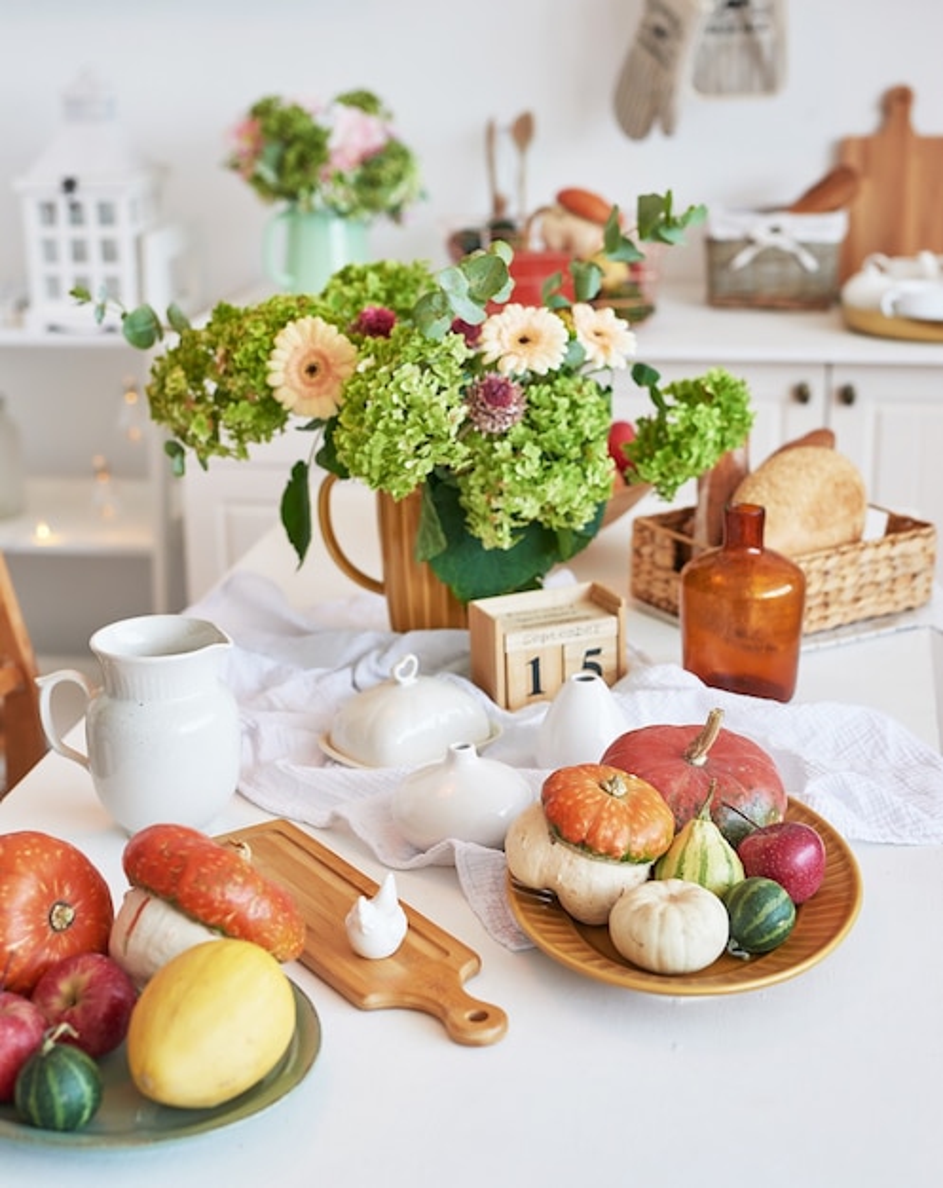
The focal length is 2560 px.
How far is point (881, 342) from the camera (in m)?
3.530
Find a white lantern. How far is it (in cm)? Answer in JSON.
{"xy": [86, 213], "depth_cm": 368.7}
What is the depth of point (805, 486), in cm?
249.8
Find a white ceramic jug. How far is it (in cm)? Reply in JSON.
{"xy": [156, 722], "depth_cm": 203.1}
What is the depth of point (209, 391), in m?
2.369
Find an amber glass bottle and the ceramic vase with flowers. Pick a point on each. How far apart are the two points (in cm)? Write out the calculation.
Amber glass bottle: at (742, 612), depth ≈ 230.0 cm
Ceramic vase with flowers: at (435, 412), depth ≈ 219.4 cm
Offset in the image plane ≈ 32.3 cm
Depth offset = 230.0 - 219.4 = 10.6 cm
Total distance = √(offset in the image plane² + depth offset²) = √(32.3² + 10.6²) = 34.0 cm
